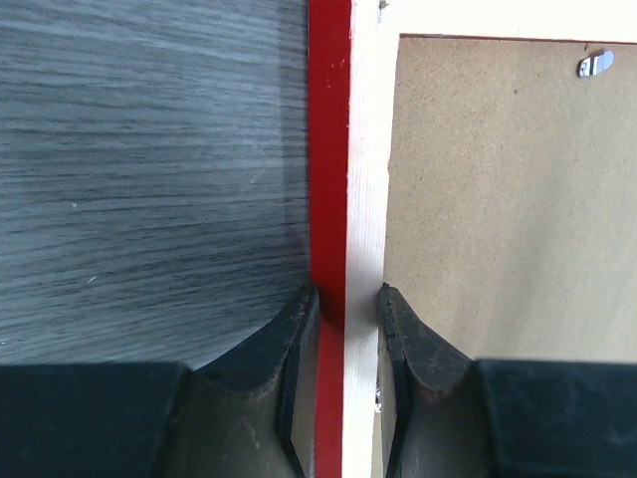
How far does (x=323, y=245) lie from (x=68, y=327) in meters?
0.07

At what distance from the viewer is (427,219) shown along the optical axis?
16.2cm

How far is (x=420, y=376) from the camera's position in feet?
0.23

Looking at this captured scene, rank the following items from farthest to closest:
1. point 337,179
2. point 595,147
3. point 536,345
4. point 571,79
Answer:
point 536,345 → point 595,147 → point 571,79 → point 337,179

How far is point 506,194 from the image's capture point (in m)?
0.18

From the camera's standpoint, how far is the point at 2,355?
10.7cm

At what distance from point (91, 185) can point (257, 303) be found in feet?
0.20

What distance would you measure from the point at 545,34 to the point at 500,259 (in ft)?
0.33

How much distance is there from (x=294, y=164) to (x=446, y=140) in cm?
5.8

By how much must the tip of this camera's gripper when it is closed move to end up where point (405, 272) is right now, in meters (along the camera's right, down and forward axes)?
(0.025, -0.006, 0.018)

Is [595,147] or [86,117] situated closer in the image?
[86,117]

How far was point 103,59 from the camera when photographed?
9.6 cm

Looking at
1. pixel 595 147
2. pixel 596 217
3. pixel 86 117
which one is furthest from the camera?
pixel 596 217

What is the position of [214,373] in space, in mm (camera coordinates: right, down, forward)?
(-18, 23, 76)

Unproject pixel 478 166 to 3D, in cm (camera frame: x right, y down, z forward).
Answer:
(6.4, -2.9, 16.7)

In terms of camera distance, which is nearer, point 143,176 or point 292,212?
point 143,176

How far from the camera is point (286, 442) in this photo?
82 millimetres

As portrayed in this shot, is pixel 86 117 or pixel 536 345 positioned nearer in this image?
pixel 86 117

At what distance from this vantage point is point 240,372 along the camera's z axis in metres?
0.07

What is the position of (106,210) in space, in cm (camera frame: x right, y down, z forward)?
(-5.1, -0.7, 10.7)

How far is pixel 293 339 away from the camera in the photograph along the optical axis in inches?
3.81

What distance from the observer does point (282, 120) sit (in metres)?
0.12

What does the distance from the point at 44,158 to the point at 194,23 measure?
0.04 metres

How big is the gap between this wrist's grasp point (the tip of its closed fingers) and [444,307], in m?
0.07

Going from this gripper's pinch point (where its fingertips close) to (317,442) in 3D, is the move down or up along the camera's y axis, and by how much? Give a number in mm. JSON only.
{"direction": "down", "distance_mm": 61}

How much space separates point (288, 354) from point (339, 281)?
1.92 inches

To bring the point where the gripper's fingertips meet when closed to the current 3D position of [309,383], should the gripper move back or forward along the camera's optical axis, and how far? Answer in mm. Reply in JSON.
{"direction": "back", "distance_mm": 27}
